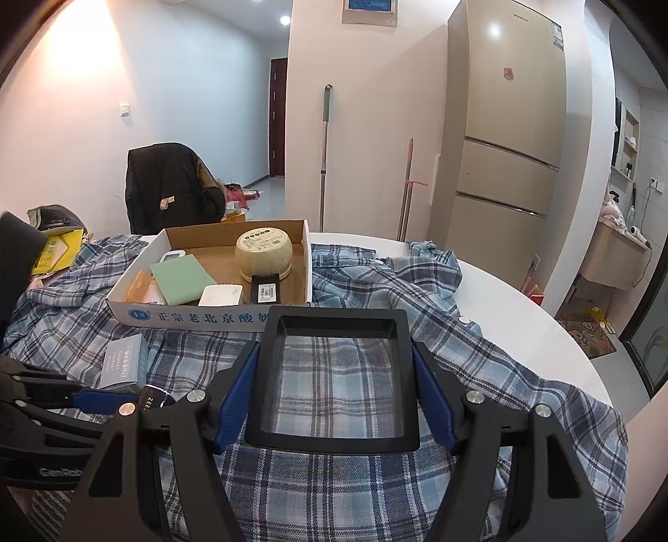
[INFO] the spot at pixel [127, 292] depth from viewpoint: 24.6 centimetres.
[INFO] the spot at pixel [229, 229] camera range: 36.6 centimetres.
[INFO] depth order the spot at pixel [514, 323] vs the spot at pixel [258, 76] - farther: The spot at pixel [258, 76].
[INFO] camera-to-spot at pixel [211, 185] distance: 127.5 centimetres.
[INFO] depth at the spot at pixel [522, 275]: 108.1 centimetres.
